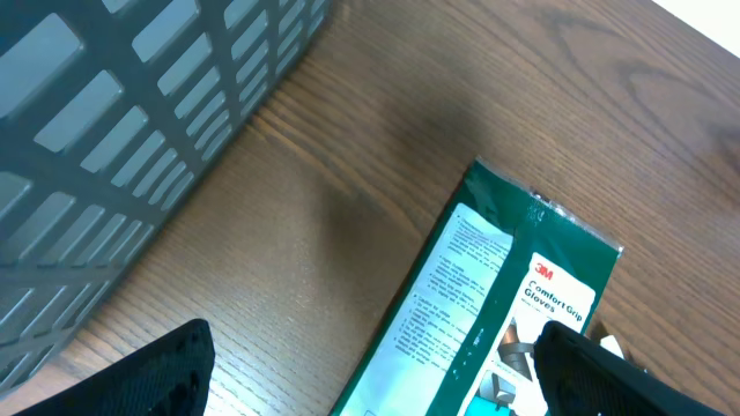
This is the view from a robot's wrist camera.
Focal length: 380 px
| horizontal and vertical TCP correction for the grey basket at x=140, y=76 | Left: 7.3 centimeters and up: 5.8 centimeters. |
| the package at x=512, y=267 left/right of gripper | Right. |
